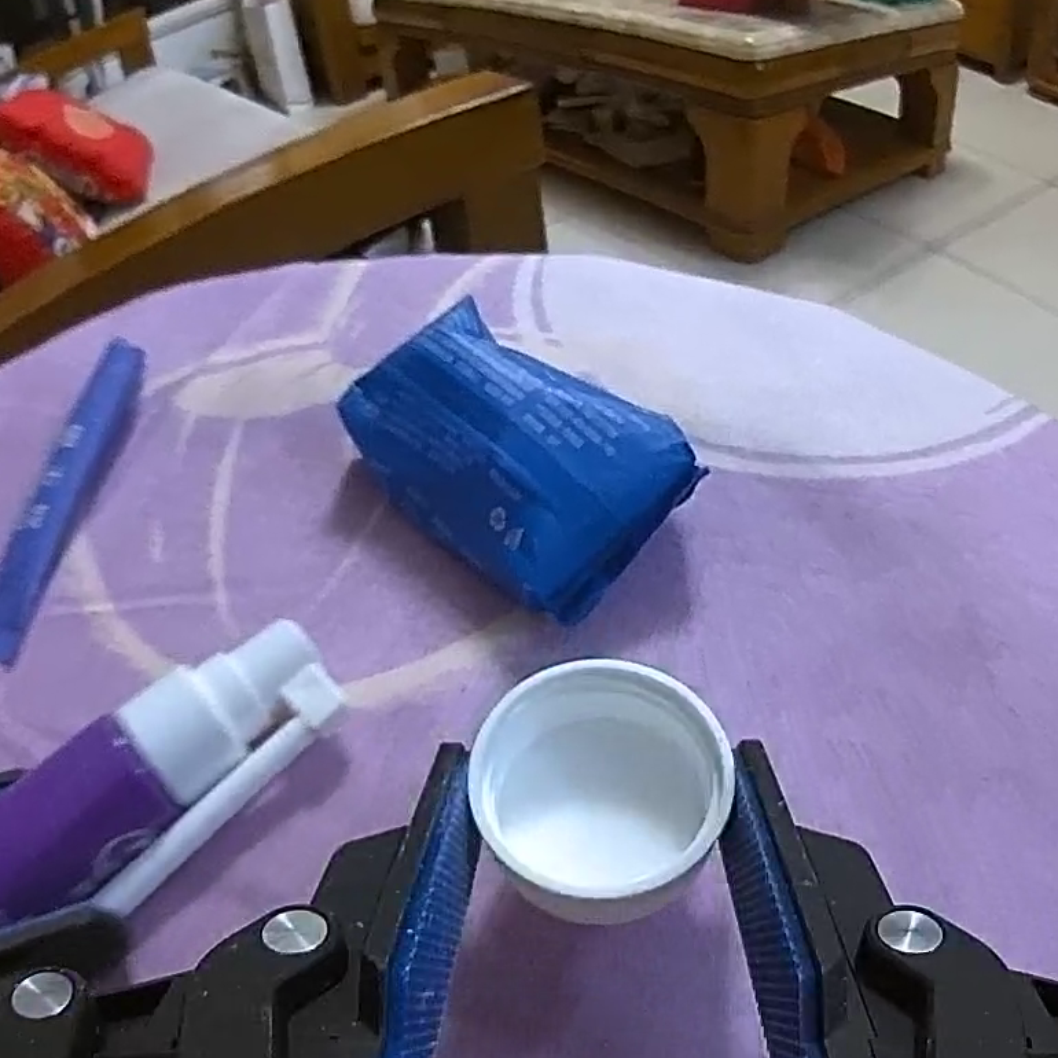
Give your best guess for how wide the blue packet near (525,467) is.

0.042 m

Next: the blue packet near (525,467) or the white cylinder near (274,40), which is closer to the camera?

the blue packet

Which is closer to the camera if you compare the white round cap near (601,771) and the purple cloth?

the white round cap

